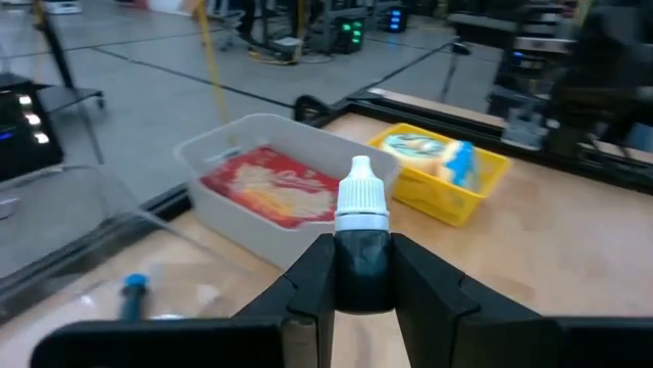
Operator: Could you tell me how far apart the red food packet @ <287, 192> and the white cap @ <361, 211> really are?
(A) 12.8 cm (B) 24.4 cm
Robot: (B)
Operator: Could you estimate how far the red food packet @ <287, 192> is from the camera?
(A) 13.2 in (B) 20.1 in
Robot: (A)
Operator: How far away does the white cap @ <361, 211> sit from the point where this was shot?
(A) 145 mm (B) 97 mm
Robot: (B)
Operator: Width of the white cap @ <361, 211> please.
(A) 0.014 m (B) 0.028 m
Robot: (A)
